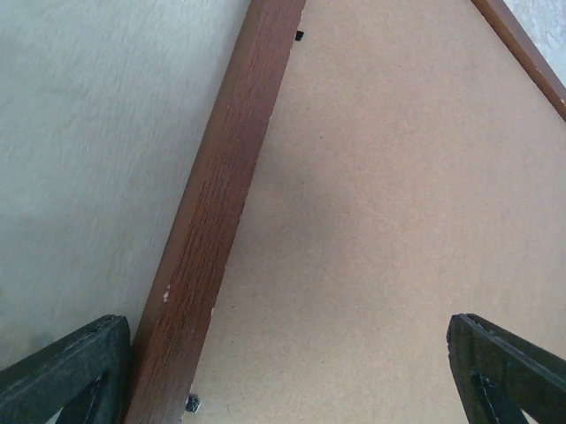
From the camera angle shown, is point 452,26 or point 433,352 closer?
point 433,352

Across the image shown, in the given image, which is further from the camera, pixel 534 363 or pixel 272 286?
pixel 272 286

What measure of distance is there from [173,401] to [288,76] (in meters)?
0.12

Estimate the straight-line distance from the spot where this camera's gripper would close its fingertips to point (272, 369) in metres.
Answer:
0.04

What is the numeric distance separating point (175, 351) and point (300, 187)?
73 mm

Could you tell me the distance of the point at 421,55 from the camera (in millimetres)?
185

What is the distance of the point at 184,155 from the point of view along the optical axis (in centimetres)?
11.2

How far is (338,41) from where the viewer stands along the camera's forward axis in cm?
15.2

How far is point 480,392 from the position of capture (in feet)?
0.27

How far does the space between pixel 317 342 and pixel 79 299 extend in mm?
87

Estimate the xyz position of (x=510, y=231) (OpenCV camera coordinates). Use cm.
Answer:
(15.5, 1.3, 23.4)

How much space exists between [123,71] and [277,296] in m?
0.09

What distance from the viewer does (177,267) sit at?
0.10 metres

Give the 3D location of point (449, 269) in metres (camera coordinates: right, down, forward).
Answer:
(0.092, 0.031, 0.190)

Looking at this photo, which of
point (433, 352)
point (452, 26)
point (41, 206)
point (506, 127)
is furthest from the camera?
point (506, 127)

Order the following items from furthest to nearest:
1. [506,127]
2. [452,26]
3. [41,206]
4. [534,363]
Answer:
[506,127] > [452,26] > [41,206] > [534,363]

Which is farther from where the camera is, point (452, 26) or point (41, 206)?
point (452, 26)

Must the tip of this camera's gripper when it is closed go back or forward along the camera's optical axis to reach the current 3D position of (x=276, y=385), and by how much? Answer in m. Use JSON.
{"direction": "forward", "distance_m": 0.030}

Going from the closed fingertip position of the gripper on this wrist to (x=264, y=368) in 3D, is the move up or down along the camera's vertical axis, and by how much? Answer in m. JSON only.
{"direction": "down", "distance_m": 0.022}

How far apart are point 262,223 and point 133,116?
2.15 inches

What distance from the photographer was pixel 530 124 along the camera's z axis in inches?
10.14

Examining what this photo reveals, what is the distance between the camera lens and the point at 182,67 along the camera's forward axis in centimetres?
11.4

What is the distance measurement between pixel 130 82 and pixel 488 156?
21.4 centimetres

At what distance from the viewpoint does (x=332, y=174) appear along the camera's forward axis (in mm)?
146

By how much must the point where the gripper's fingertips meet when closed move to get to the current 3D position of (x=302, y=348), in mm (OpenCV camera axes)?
(6, 19, 38)

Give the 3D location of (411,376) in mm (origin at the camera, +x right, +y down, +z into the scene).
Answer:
(63, 81, 170)

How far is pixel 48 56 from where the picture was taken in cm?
9.3
